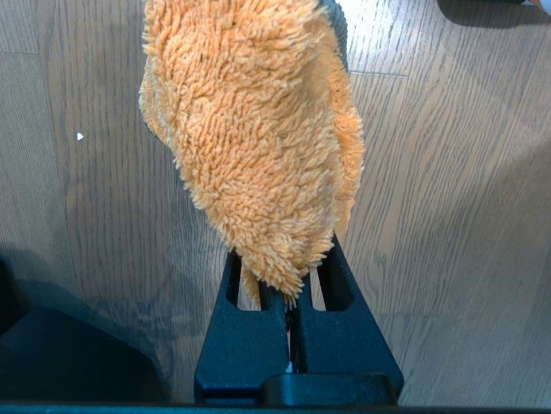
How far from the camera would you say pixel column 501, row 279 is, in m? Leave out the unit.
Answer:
0.523
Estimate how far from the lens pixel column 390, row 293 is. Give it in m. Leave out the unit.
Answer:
0.524
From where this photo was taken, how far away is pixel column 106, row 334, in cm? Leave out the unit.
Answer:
47.7
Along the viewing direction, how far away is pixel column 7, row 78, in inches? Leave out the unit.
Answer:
14.2
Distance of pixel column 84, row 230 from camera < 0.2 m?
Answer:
No
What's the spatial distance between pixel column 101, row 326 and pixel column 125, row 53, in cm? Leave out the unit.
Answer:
36.6
